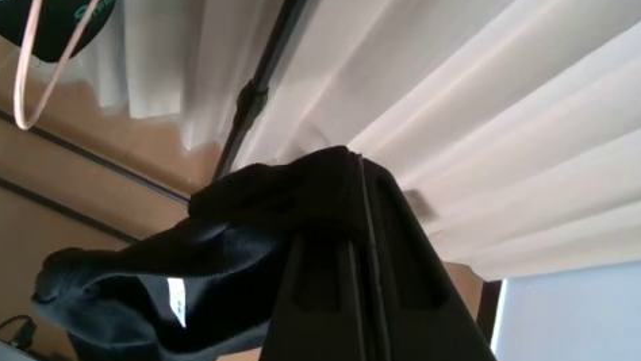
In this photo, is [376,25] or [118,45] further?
[118,45]

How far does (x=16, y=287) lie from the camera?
3.552 feet

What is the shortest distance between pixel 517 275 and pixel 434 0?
3.451ft

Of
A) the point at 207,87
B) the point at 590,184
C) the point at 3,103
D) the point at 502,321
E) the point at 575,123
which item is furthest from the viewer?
the point at 502,321

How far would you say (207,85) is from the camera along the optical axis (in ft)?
3.446

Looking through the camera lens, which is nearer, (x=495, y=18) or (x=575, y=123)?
(x=495, y=18)

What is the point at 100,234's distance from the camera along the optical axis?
119.3cm

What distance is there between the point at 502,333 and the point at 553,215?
0.526m

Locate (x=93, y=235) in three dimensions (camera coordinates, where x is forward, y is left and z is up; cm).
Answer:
(118.7, 61.4, -15.1)

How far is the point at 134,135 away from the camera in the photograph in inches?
51.90

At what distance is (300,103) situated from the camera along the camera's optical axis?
1.064 m

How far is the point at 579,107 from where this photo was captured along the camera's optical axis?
761 millimetres

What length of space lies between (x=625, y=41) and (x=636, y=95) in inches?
4.85

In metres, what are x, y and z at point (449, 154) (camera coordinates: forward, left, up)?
(0.979, -0.284, 0.056)

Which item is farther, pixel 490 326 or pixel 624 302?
pixel 490 326

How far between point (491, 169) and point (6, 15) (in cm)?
92.7

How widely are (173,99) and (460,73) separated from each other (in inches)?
31.72

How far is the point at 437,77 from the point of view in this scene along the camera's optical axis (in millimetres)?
795

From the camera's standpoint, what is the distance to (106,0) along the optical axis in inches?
28.25

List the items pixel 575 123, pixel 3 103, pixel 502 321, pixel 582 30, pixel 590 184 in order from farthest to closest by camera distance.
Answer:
pixel 502 321, pixel 3 103, pixel 590 184, pixel 575 123, pixel 582 30

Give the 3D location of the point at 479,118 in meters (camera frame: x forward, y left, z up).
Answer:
(0.853, -0.305, 0.119)

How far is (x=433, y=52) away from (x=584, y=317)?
872 millimetres

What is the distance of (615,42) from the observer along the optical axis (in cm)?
61.8
